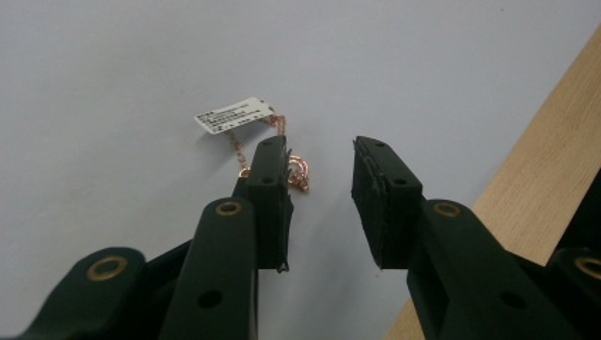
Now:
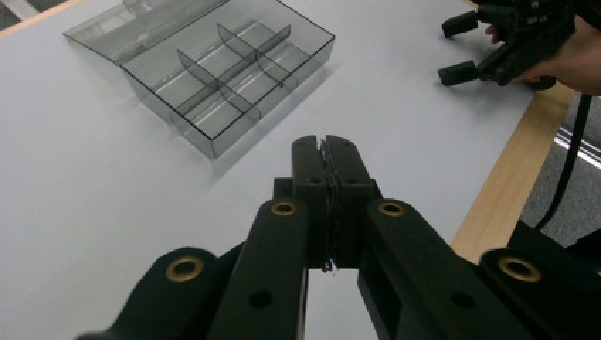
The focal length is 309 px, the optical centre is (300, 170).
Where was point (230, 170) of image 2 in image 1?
out of view
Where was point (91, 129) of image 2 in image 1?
out of view
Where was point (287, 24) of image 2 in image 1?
out of view
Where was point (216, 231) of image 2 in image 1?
[125, 27]
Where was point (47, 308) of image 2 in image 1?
out of view
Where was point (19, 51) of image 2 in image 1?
out of view
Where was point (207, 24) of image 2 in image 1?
out of view
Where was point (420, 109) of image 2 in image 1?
out of view
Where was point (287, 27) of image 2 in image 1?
out of view
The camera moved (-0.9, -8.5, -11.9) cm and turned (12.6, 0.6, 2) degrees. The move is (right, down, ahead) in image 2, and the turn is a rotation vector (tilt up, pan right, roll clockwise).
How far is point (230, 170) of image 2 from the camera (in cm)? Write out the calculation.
Match in image 1: out of view, so can't triangulate
Estimated depth ≈ 29.7 cm
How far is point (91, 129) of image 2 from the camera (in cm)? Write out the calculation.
Match in image 1: out of view, so can't triangulate
Estimated depth ≈ 29.9 cm
